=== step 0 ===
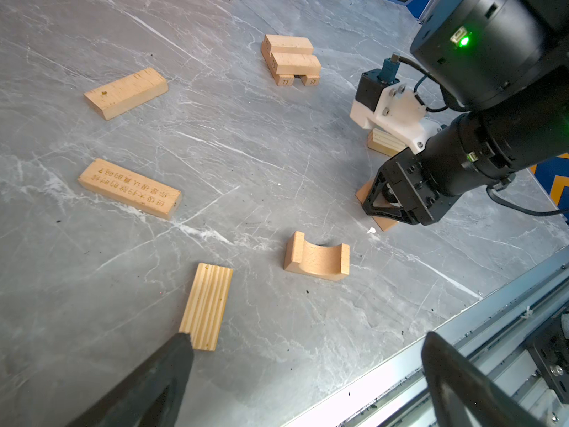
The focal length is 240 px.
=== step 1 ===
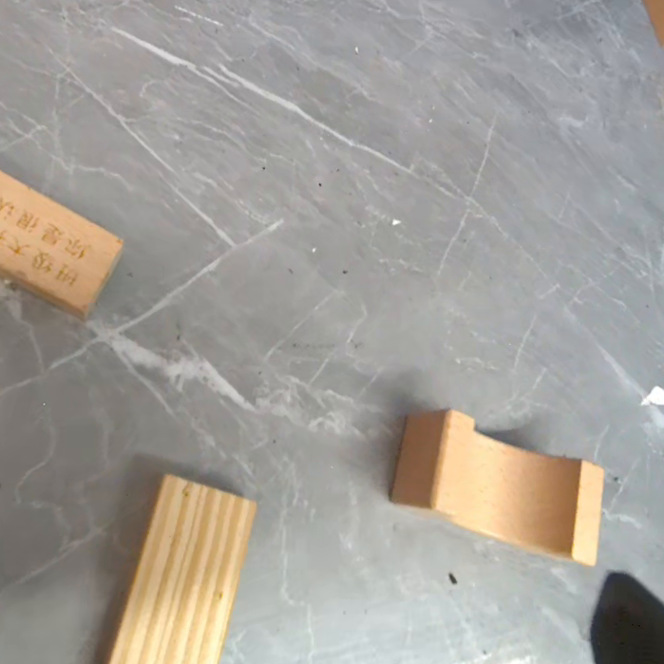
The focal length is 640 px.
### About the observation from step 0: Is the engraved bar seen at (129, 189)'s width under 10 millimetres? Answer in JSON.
{"value": false}

